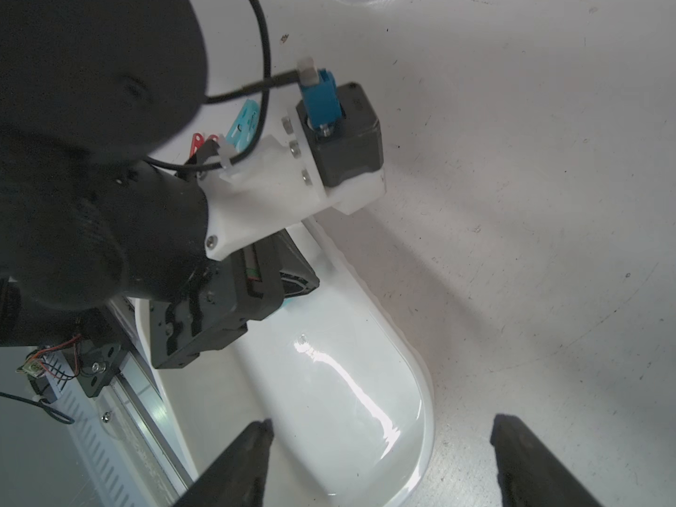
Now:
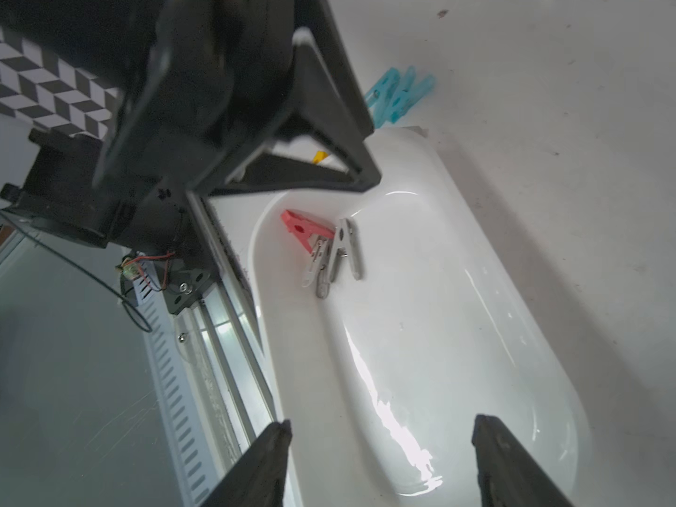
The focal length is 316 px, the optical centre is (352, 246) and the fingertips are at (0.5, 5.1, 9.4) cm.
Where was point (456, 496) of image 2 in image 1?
[368, 484]
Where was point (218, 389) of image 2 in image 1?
[152, 455]
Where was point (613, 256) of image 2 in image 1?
[453, 224]
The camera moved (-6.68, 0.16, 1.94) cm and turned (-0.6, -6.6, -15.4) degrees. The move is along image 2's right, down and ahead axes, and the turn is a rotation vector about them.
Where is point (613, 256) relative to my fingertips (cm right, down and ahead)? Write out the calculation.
Same point in image 1: (453, 224)
Lens distortion: small
With the camera's turn undone = (453, 224) rotated by (0.6, 6.6, 15.4) degrees = (497, 254)
Disparity in x = 497 - 613 = -116 px
Pixels from centre = 497 - 352 = 145 px
Depth = (focal length * move right - pixels from centre * move ahead) / disparity = (316 * (-6.68) - 145 * 1.94) / (-116) = (-2110.88 - 281.3) / (-116) = -2392.18 / (-116) = 20.6 cm
Right of the camera = (x - centre x) * depth / focal length = (613 - 352) * 20.6 / 316 = 17.0 cm
Down from the camera = (y - centre y) * depth / focal length = (256 - 246) * 20.6 / 316 = 0.7 cm
From the fingertips = (right, down, depth) - fingertips = (17.0, 0.7, 20.6) - (0.5, 5.1, 9.4) = (16.5, -4.4, 11.2) cm
Between the fingers? no
